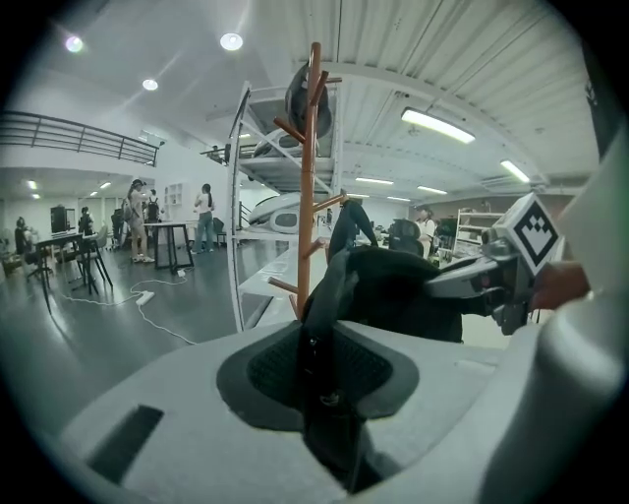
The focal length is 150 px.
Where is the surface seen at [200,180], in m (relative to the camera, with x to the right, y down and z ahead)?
(-3.409, -2.057, 3.592)

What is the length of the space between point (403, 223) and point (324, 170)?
0.804 metres

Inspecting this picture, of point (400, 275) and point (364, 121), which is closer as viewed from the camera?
point (400, 275)

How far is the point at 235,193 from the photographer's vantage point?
753mm

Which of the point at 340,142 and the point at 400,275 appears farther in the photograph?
the point at 340,142

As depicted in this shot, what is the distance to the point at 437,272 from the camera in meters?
0.169

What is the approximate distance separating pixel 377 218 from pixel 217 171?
5.203m

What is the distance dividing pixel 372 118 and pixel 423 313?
3001mm

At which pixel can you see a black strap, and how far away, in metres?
(324,334), 0.101 metres

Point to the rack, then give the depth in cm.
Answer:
[312, 178], 33.8 cm

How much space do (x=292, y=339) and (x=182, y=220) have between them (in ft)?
17.453

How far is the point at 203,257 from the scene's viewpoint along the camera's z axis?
8.984 feet

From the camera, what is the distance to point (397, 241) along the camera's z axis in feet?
4.066

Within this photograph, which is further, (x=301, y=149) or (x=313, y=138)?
(x=301, y=149)

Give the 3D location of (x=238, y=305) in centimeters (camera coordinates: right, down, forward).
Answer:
(-50.2, 37.5, 88.2)

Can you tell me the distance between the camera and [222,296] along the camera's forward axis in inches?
56.81

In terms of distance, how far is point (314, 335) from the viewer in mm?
101

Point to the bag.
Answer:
(393, 289)

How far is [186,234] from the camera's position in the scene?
6.577ft

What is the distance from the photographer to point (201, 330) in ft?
2.985
